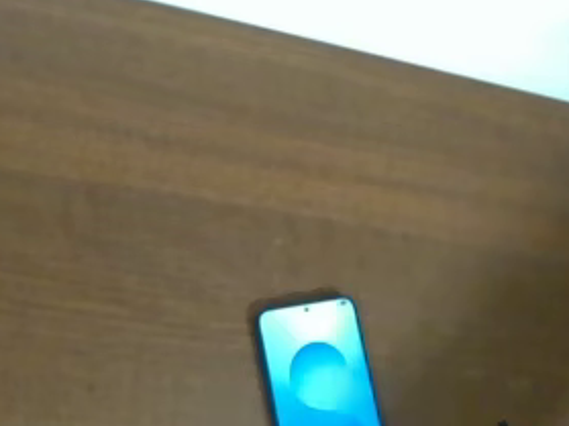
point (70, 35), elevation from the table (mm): 0
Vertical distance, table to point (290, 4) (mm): 34
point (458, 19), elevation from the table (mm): 66
